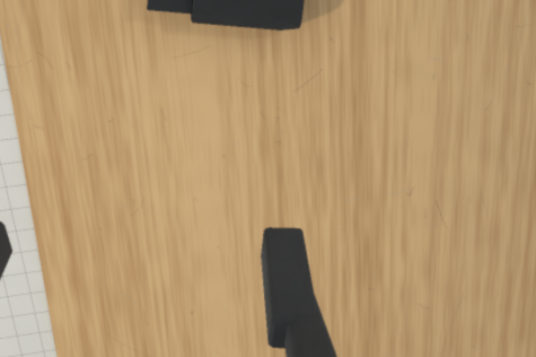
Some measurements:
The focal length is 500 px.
- Robot self-check: advance 5 centimetres in gripper direction; still short of the spot at (14, 154)? True or false?
- True
- The gripper needs to line up with the spot at (14, 154); what side-to-side move does that take? Tell me briefly.
- 5.9 centimetres left, roughly.
